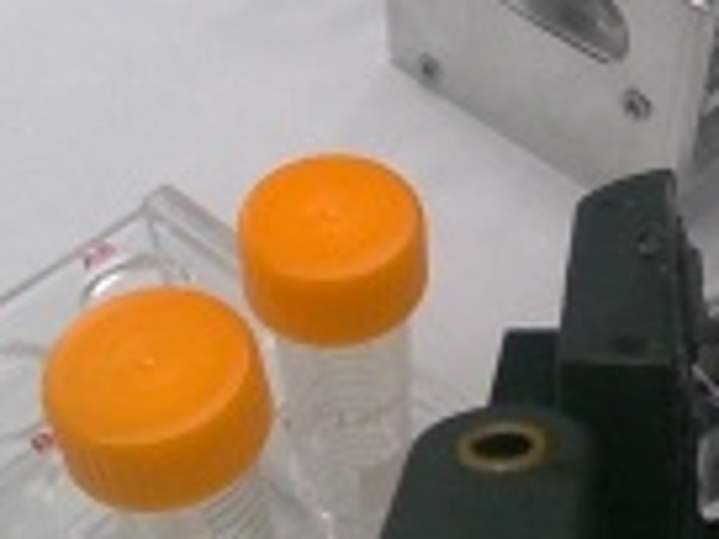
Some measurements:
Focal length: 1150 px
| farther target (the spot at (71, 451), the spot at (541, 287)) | spot at (541, 287) |
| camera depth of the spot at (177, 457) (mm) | 118 |
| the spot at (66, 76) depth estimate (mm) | 346 |
